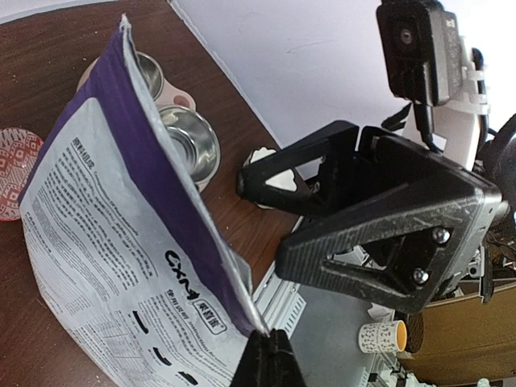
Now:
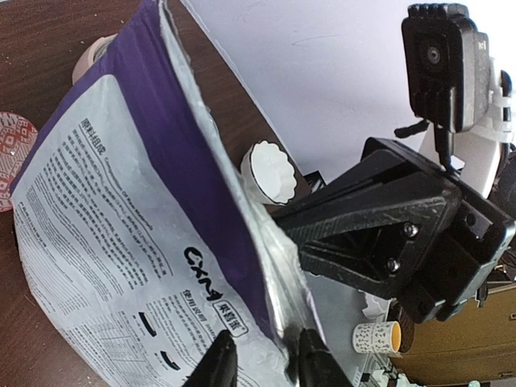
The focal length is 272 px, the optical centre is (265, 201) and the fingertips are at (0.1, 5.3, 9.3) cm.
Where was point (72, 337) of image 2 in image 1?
[79, 336]
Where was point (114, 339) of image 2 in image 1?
[115, 337]
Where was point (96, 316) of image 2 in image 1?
[98, 316]
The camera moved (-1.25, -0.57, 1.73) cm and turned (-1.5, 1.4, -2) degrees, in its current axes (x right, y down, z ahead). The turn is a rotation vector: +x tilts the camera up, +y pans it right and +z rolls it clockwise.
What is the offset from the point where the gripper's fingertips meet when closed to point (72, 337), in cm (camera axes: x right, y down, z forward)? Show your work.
Same point in image 1: (79, 336)
Lens distortion: too large to triangulate
Depth by eye ≈ 20.1 cm
Right of the camera ≈ -19.2 cm
Down from the camera ≈ 13.6 cm
From the fingertips = (right, down, depth) - fingertips = (-19.2, 13.6, 20.1) - (0.1, 5.3, 9.3) = (-19.3, 8.3, 10.8) cm
Would closing now pinch that exact spot? no
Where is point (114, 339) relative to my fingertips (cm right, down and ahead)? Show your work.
Same point in image 1: (115, 337)
Lens distortion: too large to triangulate
Depth by eye ≈ 18.3 cm
Right of the camera ≈ -12.6 cm
Down from the camera ≈ 11.5 cm
From the fingertips = (right, down, depth) - fingertips = (-12.6, 11.5, 18.3) - (0.1, 5.3, 9.3) = (-12.7, 6.2, 9.0) cm
Would closing now pinch that exact spot? no
